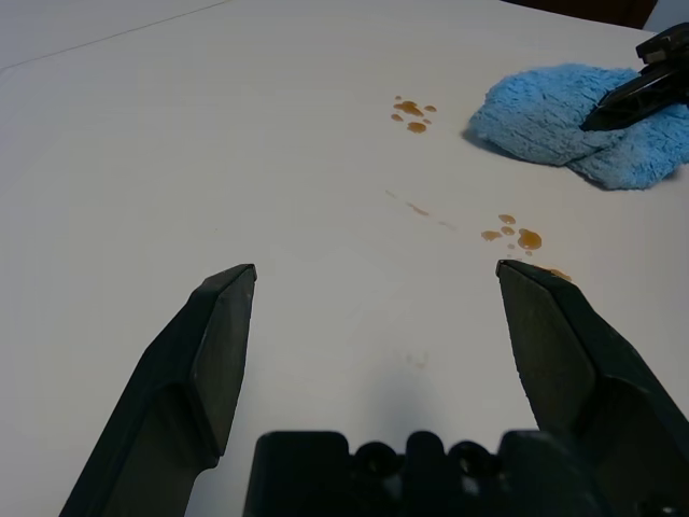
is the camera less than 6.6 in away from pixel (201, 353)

Yep.

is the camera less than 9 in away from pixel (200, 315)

Yep.

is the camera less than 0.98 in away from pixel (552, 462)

Nope.

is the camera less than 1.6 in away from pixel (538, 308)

Nope.

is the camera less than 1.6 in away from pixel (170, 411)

Nope.

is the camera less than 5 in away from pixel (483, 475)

Yep.

